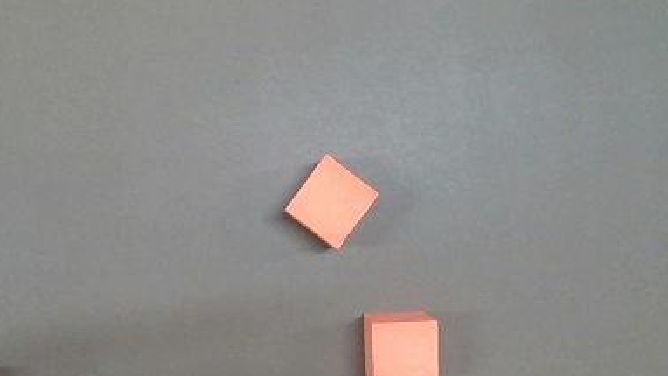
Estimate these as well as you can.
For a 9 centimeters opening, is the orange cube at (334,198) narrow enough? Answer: yes
